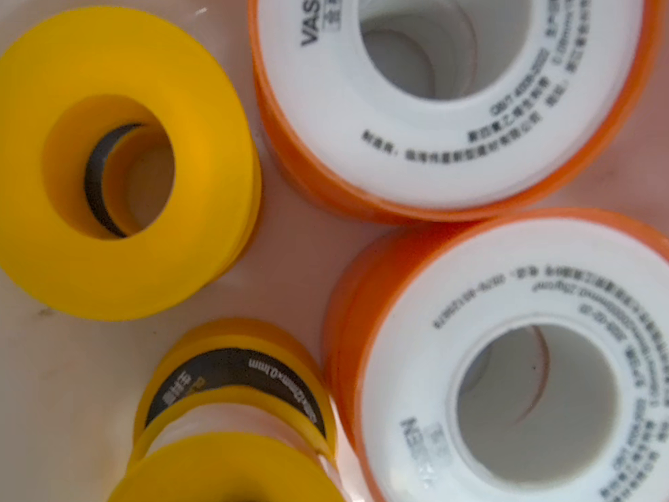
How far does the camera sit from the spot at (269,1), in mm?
85 millimetres
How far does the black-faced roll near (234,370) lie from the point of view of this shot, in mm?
108 millimetres
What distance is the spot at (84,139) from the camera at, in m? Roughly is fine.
0.10 metres
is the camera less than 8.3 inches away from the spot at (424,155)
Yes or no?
Yes
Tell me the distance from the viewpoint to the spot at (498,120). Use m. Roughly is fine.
0.09 metres
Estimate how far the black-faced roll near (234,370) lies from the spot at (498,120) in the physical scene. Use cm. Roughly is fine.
8 centimetres
